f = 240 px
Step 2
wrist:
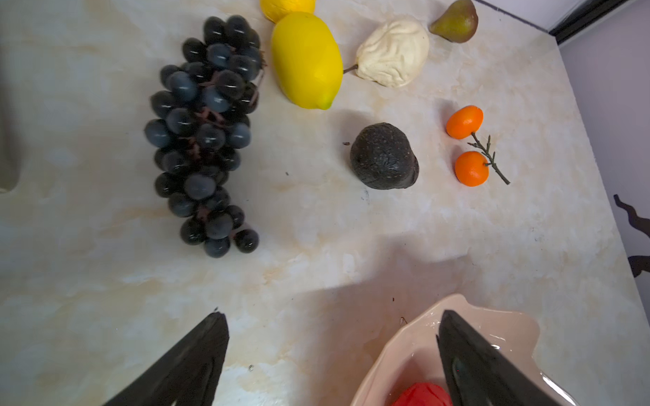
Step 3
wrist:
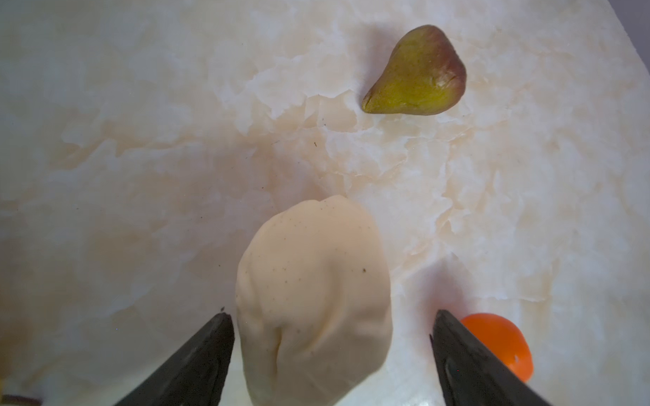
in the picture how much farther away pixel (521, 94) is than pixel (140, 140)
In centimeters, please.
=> 8.3cm
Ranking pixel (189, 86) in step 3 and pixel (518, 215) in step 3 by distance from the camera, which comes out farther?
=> pixel (518, 215) in step 3
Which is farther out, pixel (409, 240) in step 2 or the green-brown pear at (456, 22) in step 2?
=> the green-brown pear at (456, 22) in step 2
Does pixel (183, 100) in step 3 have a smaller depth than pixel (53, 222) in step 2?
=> yes
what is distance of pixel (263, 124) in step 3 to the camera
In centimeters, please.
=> 14.7cm
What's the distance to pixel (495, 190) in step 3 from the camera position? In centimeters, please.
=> 18.4cm
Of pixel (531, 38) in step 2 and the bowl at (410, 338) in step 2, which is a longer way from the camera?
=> pixel (531, 38) in step 2
